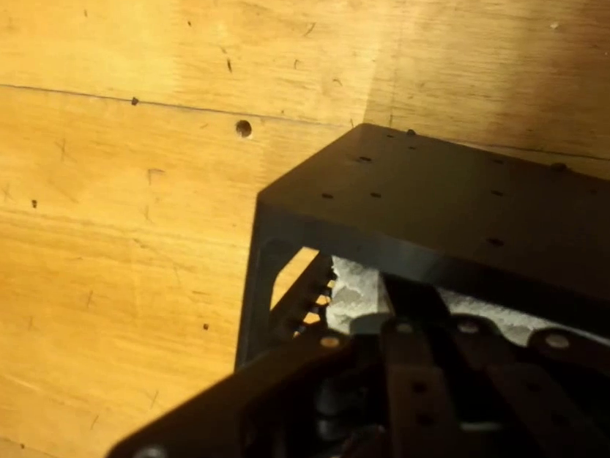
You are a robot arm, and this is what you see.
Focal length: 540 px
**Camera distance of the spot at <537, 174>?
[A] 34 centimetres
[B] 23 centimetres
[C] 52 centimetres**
B

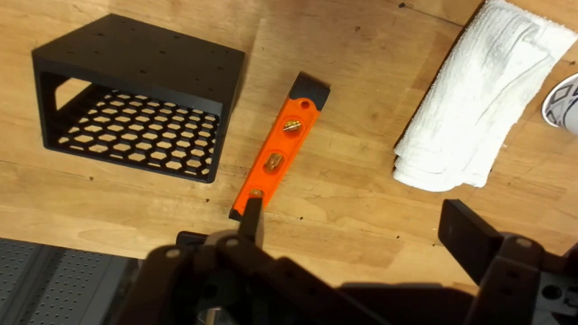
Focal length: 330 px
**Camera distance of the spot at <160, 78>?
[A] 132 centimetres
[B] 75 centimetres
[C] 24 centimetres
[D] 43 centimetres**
C

